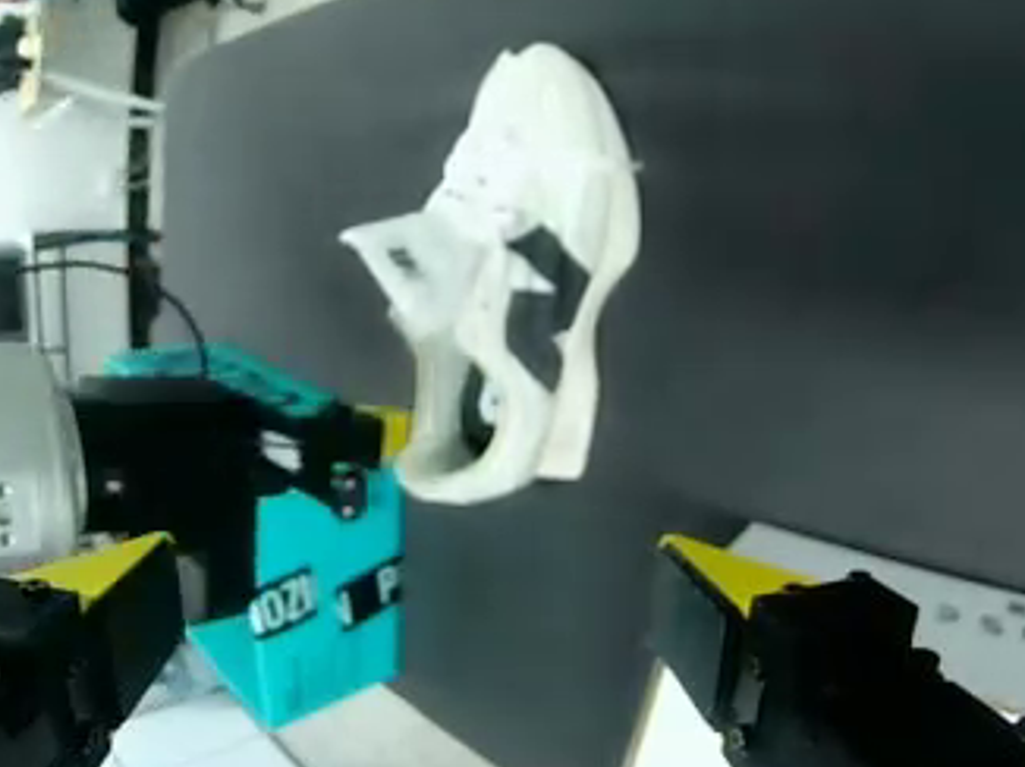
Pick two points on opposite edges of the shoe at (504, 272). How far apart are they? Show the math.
Physical size ≈ 23.3 cm
Edges: (468, 126), (554, 474)
Size in pixels = √((554 - 468)² + (474 - 126)²) = 358 px
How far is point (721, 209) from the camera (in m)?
0.35
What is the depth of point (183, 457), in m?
0.24
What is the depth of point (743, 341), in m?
0.34
